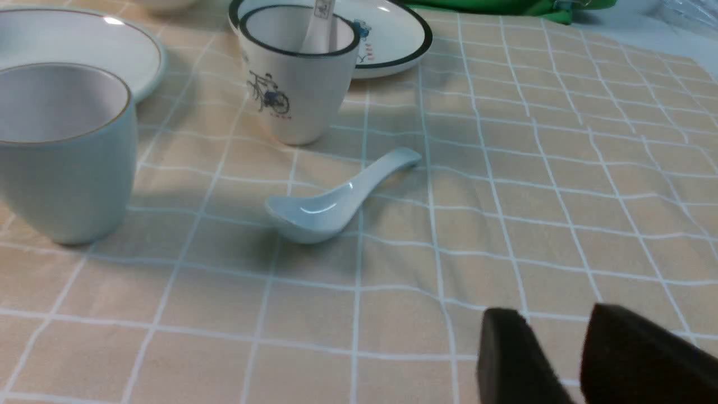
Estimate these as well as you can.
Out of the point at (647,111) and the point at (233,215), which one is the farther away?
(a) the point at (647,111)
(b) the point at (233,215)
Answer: a
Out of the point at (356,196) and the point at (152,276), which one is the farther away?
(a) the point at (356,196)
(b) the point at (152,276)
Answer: a
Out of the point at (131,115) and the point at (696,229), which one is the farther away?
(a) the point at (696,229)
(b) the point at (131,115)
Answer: a
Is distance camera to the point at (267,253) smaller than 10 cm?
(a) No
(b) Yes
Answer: a
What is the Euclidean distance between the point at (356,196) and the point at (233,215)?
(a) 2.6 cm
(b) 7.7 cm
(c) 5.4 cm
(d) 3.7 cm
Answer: b
